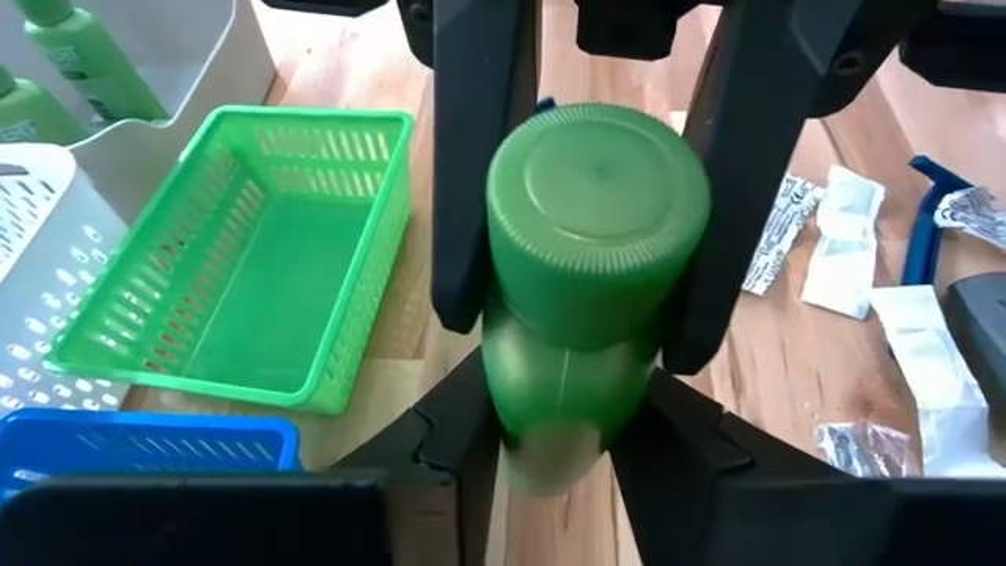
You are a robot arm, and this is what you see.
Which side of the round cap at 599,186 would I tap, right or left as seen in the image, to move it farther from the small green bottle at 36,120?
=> left
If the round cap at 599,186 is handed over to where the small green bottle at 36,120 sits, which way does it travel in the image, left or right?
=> left
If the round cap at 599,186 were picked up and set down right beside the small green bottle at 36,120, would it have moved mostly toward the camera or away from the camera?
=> away from the camera
